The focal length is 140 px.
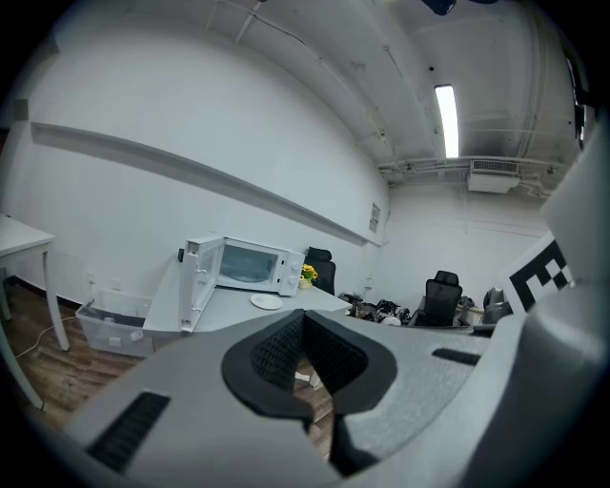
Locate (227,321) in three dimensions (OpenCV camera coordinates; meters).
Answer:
(-0.254, 0.266, 0.408)

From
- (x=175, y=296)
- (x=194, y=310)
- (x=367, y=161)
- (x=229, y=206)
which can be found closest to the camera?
(x=194, y=310)

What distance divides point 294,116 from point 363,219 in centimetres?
198.8

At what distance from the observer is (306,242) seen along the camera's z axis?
6.206 ft

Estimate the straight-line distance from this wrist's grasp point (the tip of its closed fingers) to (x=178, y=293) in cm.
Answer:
63.3

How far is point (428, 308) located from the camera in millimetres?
1463

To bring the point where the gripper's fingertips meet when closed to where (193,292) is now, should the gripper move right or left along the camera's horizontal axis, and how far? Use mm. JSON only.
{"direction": "left", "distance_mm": 286}

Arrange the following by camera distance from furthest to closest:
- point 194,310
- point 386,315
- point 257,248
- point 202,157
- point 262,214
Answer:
point 386,315 > point 262,214 > point 202,157 > point 257,248 > point 194,310

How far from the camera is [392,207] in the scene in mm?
3247

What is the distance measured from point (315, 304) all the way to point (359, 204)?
6.962 ft

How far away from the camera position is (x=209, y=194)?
3.625 ft

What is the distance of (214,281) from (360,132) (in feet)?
9.379

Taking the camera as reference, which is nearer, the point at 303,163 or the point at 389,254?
the point at 303,163

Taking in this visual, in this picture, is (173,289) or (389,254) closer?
(173,289)

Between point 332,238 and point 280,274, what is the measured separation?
157.9 cm

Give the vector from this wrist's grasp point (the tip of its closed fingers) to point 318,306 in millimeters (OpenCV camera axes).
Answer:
(72, 302, 635)

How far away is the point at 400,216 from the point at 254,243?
11.612ft

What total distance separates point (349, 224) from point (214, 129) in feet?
6.865

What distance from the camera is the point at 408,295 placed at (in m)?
2.563

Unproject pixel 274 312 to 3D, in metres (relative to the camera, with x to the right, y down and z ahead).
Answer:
(-0.125, 0.303, 0.574)

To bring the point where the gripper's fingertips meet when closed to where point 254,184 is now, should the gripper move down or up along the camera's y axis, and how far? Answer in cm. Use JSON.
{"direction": "up", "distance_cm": 57.3}

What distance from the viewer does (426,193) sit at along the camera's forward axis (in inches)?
106.18

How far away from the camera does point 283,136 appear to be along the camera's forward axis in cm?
131.8

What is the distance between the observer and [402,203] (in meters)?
3.079

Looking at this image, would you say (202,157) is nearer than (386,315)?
Yes

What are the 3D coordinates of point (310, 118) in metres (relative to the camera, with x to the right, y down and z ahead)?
(0.078, -1.562, 1.497)

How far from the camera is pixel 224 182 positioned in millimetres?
1174
